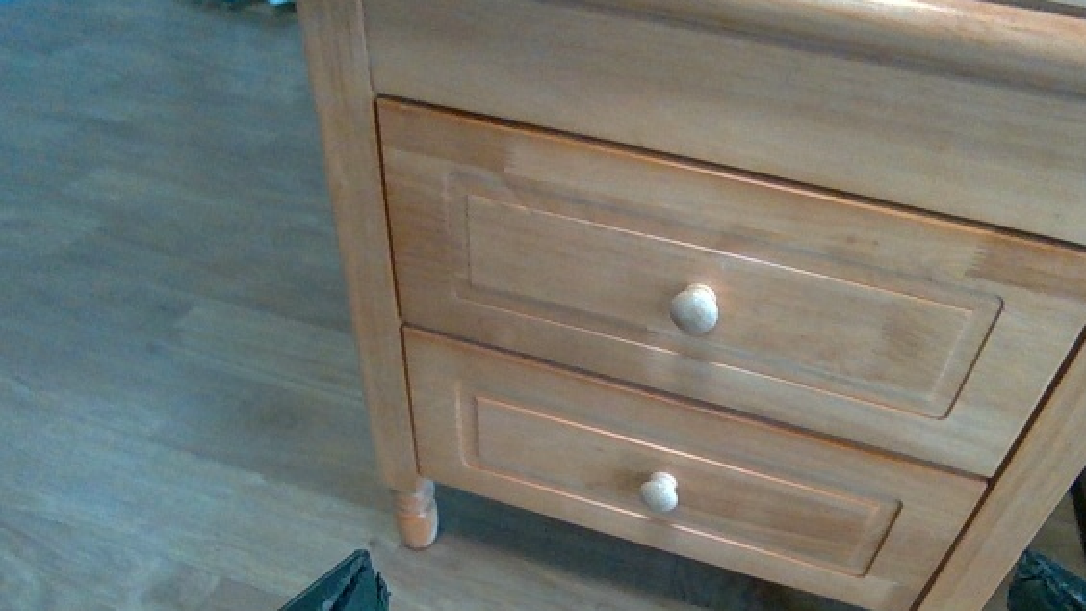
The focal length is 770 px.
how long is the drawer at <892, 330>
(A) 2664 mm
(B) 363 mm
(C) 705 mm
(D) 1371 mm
B
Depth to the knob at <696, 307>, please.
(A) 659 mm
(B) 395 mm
B
